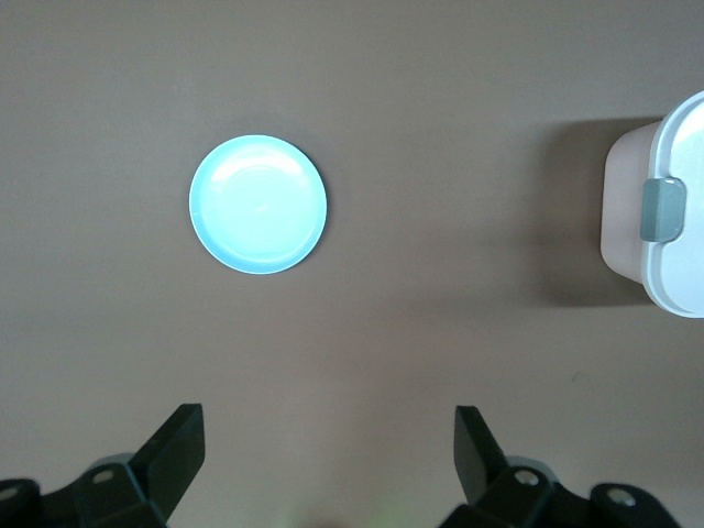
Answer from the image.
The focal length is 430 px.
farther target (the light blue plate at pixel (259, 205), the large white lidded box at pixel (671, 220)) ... the light blue plate
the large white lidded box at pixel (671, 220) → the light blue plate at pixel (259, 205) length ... 0.481 m
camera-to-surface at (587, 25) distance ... 0.545 m
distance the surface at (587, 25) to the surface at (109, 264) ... 0.723 m
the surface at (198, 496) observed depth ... 0.674 m
